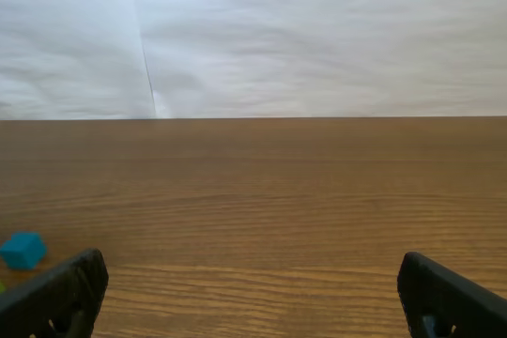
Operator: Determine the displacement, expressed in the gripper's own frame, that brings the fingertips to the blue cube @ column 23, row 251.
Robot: Left 234 mm, then down 143 mm, then forward 157 mm.
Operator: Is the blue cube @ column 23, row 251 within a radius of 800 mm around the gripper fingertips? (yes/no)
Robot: Yes.
